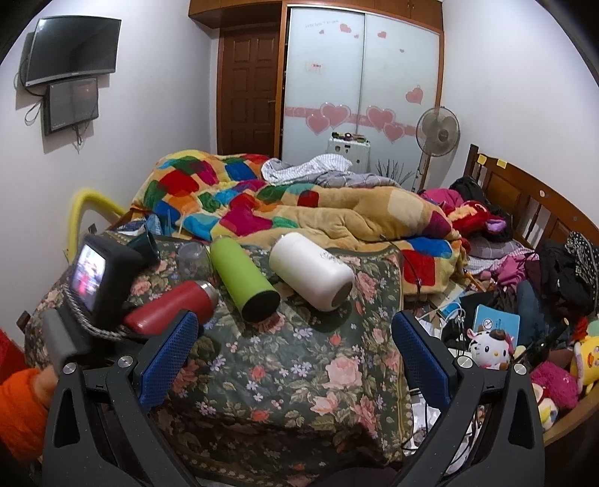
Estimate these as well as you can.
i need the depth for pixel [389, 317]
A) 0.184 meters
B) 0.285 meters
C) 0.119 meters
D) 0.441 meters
D
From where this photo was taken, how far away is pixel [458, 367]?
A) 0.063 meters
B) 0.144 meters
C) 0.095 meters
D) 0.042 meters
A
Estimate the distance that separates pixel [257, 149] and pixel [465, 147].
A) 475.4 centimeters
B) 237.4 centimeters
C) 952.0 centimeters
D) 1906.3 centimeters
B
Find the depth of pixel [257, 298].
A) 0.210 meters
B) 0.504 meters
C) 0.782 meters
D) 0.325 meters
D
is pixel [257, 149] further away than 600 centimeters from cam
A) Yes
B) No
B
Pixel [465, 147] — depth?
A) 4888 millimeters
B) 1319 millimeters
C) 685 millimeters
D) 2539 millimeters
B
